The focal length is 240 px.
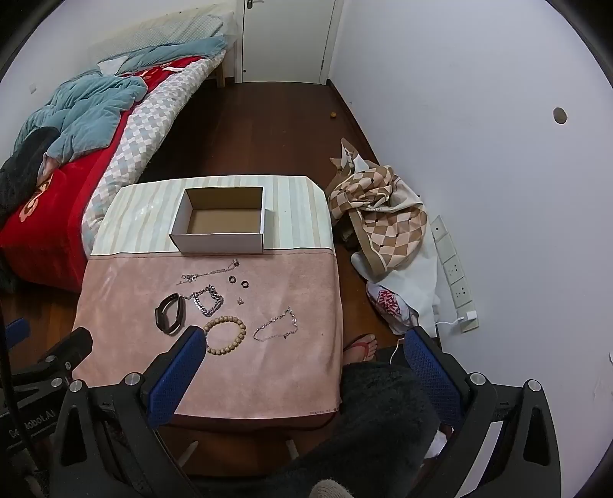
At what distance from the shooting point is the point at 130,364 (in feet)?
1.036

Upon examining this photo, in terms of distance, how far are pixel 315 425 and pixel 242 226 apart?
41.3 cm

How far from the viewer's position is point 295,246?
477 mm

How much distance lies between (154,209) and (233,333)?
0.355 meters

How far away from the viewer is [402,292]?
0.732 meters

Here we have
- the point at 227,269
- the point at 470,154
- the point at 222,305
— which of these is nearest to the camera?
the point at 222,305

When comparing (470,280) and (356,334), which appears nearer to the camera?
(470,280)

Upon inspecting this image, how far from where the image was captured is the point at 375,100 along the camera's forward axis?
1.121 meters

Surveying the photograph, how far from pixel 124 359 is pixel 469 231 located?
96.9cm

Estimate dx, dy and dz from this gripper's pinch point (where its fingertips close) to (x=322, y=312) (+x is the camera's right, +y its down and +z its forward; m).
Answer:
(0.030, 0.058, 0.292)

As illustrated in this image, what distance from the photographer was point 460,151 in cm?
60.9

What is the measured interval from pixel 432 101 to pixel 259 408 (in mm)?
1100

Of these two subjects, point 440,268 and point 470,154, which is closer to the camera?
point 470,154

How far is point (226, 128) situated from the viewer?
1350 mm

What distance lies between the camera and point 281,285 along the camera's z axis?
43.5 cm

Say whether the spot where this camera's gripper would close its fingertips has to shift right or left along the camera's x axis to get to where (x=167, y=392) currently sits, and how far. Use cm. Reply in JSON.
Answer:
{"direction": "left", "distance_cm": 5.2}

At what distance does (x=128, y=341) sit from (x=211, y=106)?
6.098 ft

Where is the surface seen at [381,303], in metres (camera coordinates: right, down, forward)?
(0.257, 0.146, 0.758)

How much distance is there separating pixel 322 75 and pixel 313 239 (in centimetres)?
224.8

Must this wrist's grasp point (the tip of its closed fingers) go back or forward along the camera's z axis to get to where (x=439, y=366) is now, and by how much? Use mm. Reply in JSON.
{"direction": "back", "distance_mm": 54}

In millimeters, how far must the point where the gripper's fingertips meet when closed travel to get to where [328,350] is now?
291

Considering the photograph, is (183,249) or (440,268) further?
(440,268)

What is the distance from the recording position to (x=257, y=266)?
1.463 feet

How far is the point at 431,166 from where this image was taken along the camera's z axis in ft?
2.563

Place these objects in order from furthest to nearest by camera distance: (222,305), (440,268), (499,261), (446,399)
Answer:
(440,268) → (499,261) → (222,305) → (446,399)

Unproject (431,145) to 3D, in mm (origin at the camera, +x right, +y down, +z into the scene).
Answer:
(502, -454, 756)

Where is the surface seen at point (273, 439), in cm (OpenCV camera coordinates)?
(-10.4, 60.4, 62.3)
